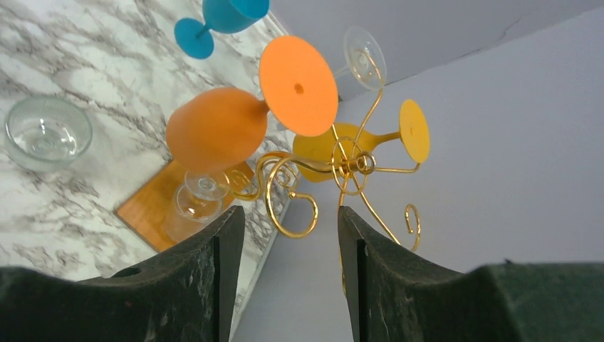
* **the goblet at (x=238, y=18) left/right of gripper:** Left.
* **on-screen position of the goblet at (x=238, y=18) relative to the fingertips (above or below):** Above.
